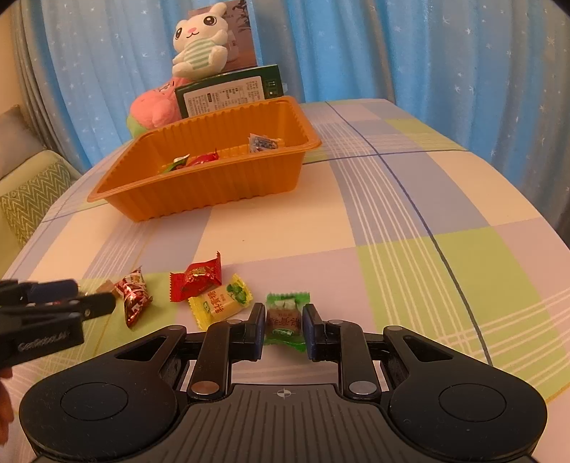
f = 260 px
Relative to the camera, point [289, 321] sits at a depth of 5.1 inches.
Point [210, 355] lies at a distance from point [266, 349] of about 3.9 inches.
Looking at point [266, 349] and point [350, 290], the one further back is point [350, 290].
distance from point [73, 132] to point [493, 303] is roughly 64.9 inches
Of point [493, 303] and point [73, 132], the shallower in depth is point [493, 303].
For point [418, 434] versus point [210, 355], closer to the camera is point [418, 434].
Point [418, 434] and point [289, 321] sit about 3.8 inches from each other.
